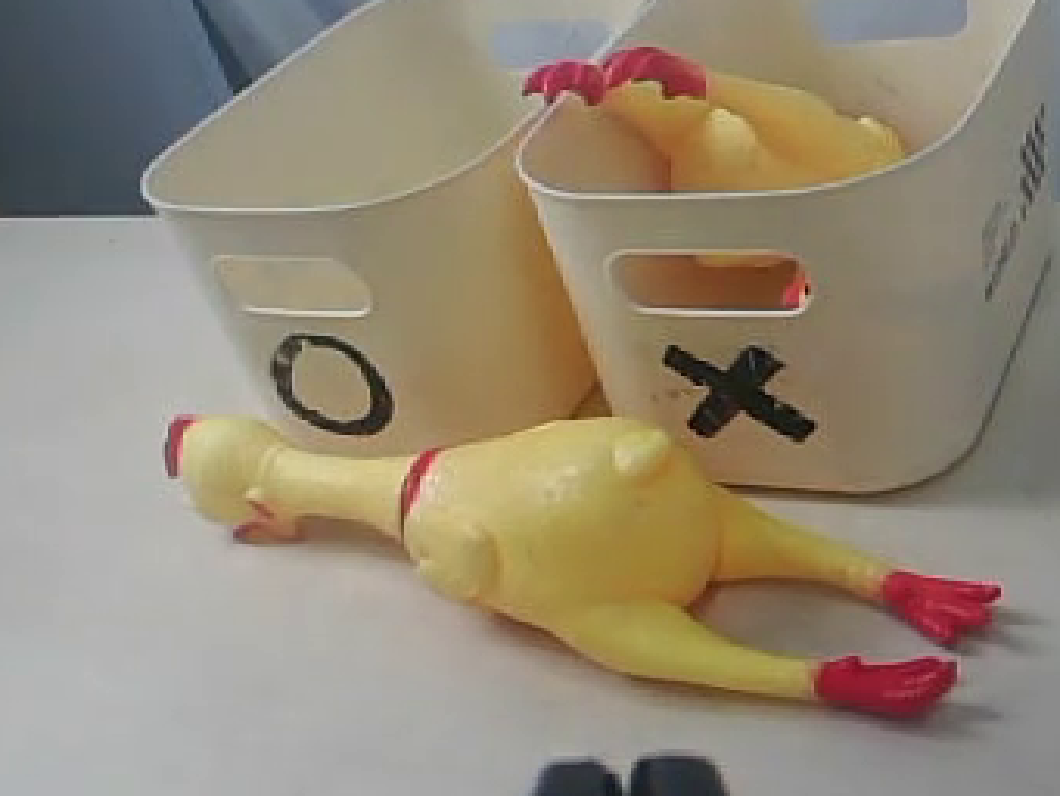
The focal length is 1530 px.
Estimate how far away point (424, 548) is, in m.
0.59
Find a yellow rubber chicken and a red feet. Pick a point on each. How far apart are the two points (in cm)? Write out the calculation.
Yellow rubber chicken: at (585, 527), depth: about 54.0 cm
Red feet: at (903, 688), depth: about 49.8 cm
Gap across the image: about 11.6 cm
Depth gap = 54.0 - 49.8 = 4.2 cm
Total distance = sqrt(gap across the image^2 + depth gap^2) = sqrt(11.6^2 + 4.2^2) = 12.3 cm
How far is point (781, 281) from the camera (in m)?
0.57
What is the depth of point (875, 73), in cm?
73.9
